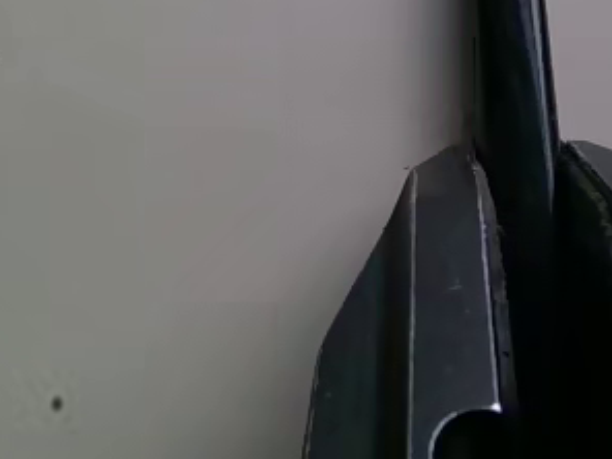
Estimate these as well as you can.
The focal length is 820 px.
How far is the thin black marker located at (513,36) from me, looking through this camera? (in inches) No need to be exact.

4 in

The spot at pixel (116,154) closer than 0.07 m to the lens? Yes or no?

No

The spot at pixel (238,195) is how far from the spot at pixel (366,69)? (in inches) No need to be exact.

1 in

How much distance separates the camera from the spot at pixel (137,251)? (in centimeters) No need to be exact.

10 cm

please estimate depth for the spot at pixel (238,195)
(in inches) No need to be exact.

4 in

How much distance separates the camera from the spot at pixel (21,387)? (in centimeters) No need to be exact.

10 cm

